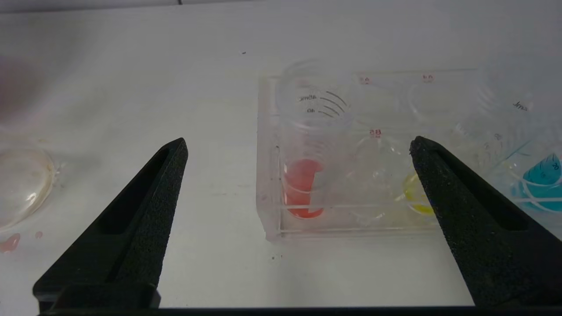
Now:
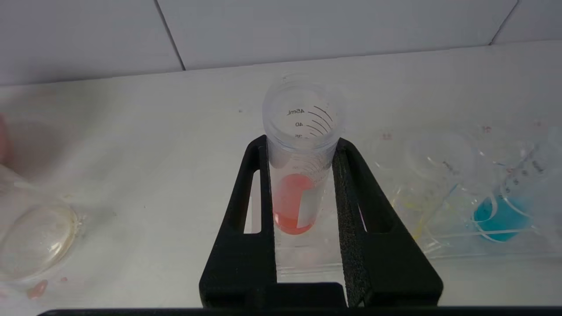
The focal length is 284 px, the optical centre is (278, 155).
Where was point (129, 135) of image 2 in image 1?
[114, 75]
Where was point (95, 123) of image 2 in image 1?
[75, 59]
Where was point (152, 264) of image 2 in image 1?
hidden
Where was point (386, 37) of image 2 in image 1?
out of view
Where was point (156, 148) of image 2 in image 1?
[146, 90]
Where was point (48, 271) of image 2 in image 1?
[21, 223]
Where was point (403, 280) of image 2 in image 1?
on the gripper
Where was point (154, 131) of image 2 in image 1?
[143, 71]
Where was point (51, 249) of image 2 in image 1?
[25, 199]
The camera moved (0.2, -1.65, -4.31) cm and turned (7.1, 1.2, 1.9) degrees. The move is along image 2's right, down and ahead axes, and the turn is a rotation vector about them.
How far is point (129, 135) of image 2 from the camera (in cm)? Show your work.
Same point in image 1: (114, 75)
Lens distortion: small
With the camera's turn undone = (114, 75) rotated by (-7.1, -1.2, -1.9) degrees = (108, 117)
Parallax in x = 108 - 129 = -21 px
Pixels from centre = 108 - 278 = -170 px
Depth = (focal length * move right - pixels from centre * move ahead) / parallax = (284 * 0.2 - (-170) * (-4.31)) / (-21) = (56.8 - 732.7) / (-21) = -675.9 / (-21) = 32.2 cm
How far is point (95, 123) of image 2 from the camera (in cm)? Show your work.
Same point in image 1: (75, 59)
Lens distortion: small
With the camera's turn undone = (75, 59) rotated by (-7.1, -1.2, -1.9) degrees = (70, 102)
Parallax in x = 70 - 95 = -25 px
Pixels from centre = 70 - 278 = -208 px
Depth = (focal length * move right - pixels from centre * move ahead) / parallax = (284 * 0.2 - (-208) * (-4.31)) / (-25) = (56.8 - 896.48) / (-25) = -839.68 / (-25) = 33.6 cm
